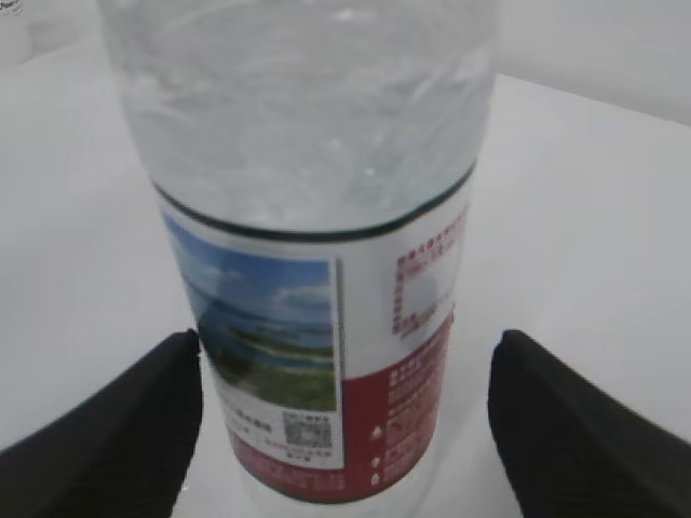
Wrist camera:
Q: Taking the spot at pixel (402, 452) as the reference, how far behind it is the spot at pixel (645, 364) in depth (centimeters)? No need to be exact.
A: Around 7cm
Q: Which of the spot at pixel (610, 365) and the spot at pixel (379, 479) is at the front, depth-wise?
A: The spot at pixel (379, 479)
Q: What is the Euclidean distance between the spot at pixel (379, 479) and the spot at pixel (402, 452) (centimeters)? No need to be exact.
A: Around 1cm
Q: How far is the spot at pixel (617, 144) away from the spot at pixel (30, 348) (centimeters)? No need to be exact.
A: Around 33cm
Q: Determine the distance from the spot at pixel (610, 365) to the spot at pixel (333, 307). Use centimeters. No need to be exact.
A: Around 16cm
